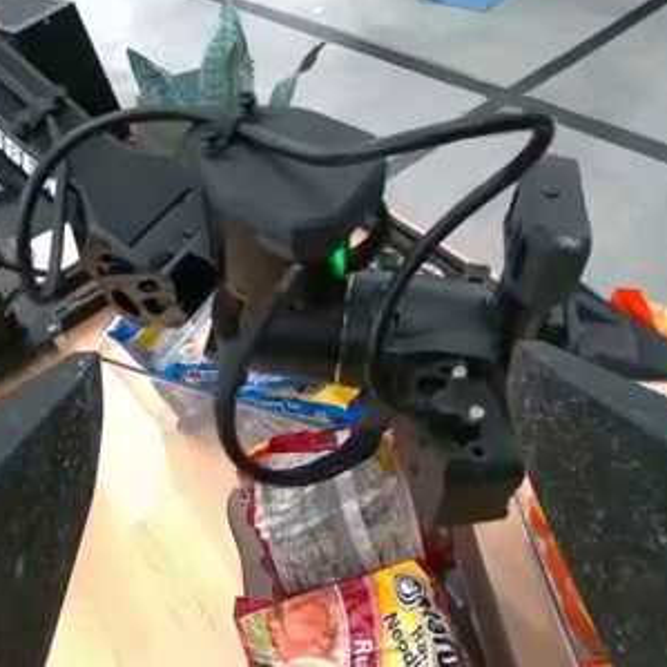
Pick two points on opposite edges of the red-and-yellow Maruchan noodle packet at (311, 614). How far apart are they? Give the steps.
True span ≈ 11.4 cm
Endpoints: (237, 614), (447, 614)
Apparent span = 447 - 237 = 210 px
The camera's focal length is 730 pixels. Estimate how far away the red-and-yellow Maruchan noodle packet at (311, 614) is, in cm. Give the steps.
Depth = focal length · true span / apparent span = 730 · 11.4 / 210 = 39.6 cm
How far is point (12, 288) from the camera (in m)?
0.738
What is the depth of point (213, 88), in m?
0.655
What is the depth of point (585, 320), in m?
0.320
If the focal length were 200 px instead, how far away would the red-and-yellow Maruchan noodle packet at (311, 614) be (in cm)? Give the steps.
Depth = focal length · true span / apparent span = 200 · 11.4 / 210 = 10.9 cm
